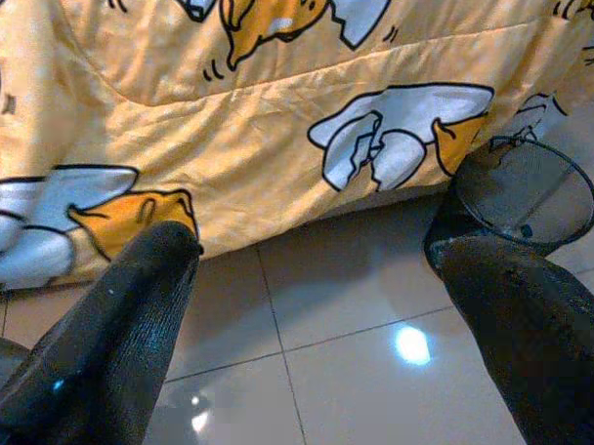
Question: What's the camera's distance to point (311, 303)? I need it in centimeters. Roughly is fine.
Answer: 83 centimeters

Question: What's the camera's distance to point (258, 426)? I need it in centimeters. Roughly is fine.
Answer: 72 centimeters

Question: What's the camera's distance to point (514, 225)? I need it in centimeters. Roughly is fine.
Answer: 84 centimeters

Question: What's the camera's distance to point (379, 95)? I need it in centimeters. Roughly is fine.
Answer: 56 centimeters

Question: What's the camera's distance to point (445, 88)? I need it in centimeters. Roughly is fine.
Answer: 57 centimeters

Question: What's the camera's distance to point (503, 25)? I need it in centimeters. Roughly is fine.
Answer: 52 centimeters

